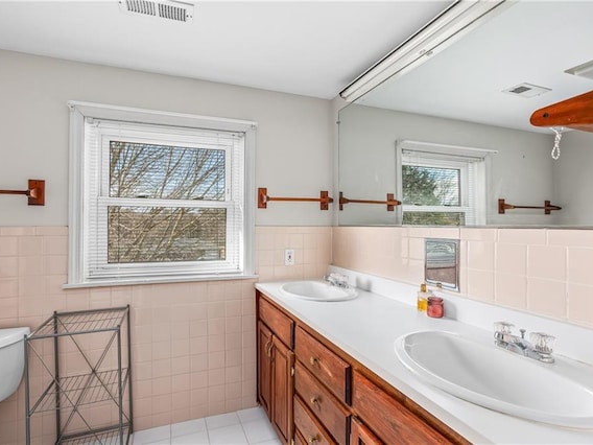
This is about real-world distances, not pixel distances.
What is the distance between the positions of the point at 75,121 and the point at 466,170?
2.03 metres

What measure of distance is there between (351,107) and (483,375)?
1.74 meters

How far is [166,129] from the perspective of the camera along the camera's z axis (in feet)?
6.56

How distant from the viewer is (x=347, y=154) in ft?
7.46

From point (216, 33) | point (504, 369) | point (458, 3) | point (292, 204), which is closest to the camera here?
point (504, 369)

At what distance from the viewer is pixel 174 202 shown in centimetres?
203

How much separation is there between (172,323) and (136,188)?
87cm

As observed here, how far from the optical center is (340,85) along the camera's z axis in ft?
7.10

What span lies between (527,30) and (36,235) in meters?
2.38

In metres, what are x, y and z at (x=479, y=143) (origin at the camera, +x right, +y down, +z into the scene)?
(0.74, -0.32, 1.32)

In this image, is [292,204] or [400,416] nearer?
[400,416]

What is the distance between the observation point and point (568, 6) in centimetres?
100

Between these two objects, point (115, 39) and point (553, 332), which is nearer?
point (553, 332)

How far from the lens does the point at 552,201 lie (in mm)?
1081

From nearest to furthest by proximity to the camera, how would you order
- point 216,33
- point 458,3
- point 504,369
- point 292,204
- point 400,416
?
1. point 400,416
2. point 504,369
3. point 458,3
4. point 216,33
5. point 292,204

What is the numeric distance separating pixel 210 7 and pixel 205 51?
364 millimetres

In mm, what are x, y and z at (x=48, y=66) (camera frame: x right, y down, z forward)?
(-1377, -866, 1726)

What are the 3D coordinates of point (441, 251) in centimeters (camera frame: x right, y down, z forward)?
(66, 13, 148)

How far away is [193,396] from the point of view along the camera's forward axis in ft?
6.54

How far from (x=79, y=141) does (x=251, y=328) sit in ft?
5.04

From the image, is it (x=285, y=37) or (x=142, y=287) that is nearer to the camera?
(x=285, y=37)

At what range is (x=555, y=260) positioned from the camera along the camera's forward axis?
1.05 meters

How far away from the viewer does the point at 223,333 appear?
6.79ft
